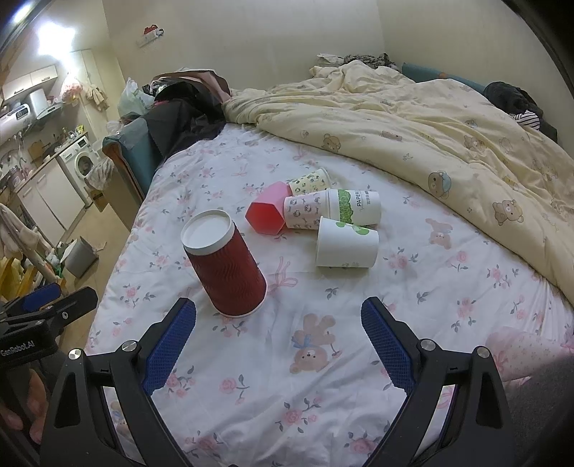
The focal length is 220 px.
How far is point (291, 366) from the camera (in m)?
0.220
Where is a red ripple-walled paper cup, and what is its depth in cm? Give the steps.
Position in the image: (226, 268)
Edges: (198, 278), (249, 250)
Size in the image = sqrt((249 - 198)^2 + (278 - 250)^2) = 58 px
Real size ≈ 6.6 cm
Distance from the camera = focal length * real size / size in the image = 220 * 6.6 / 58 = 25.0 cm
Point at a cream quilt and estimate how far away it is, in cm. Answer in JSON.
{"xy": [437, 135], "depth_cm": 42.6}
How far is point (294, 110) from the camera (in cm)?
63.2
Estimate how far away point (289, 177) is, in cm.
50.5
